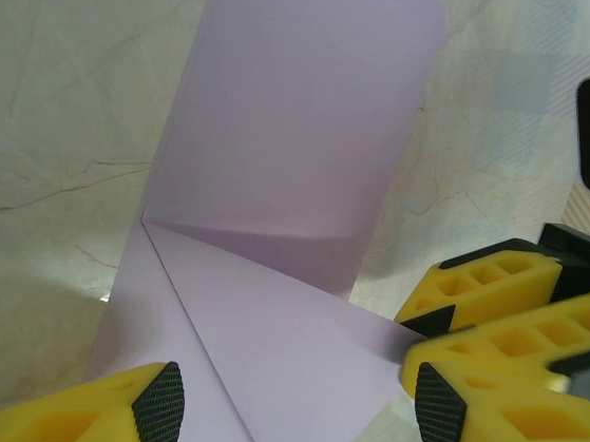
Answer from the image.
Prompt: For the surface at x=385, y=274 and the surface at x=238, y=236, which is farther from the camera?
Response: the surface at x=385, y=274

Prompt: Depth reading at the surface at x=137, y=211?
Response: 89 millimeters

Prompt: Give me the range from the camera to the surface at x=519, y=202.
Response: 346 millimeters

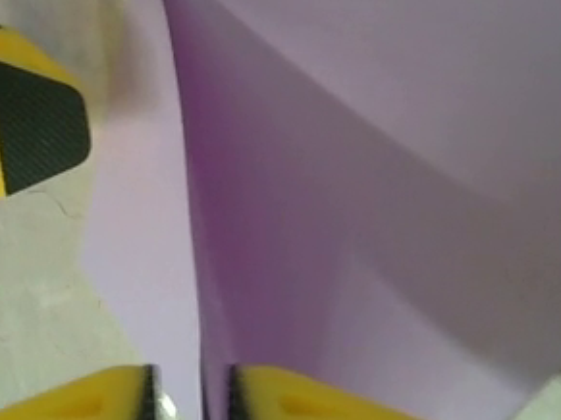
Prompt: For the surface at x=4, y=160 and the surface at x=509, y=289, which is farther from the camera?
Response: the surface at x=4, y=160

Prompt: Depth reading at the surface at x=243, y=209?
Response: 137 millimeters

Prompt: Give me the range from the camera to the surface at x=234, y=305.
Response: 149 millimeters

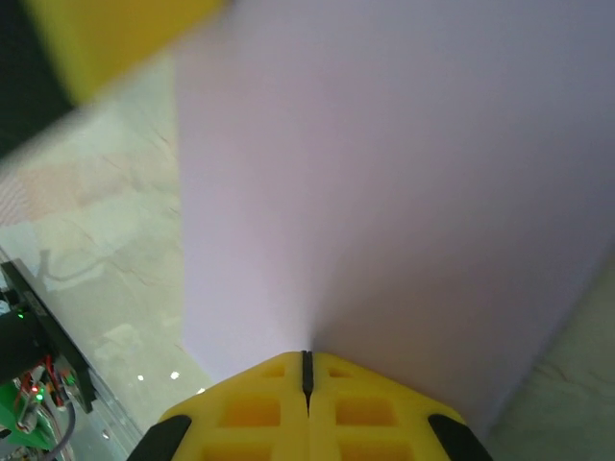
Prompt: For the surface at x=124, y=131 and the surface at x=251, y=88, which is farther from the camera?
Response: the surface at x=124, y=131

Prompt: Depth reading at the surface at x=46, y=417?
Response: 411 millimeters

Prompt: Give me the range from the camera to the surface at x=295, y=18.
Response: 67 millimeters

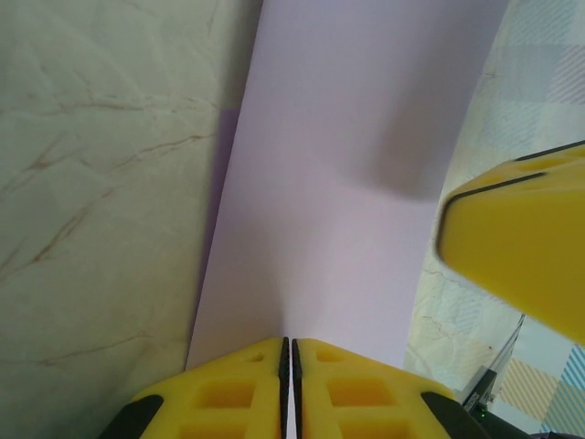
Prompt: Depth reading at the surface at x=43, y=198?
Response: 46 millimeters

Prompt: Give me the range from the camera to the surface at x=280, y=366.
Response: 74 millimeters

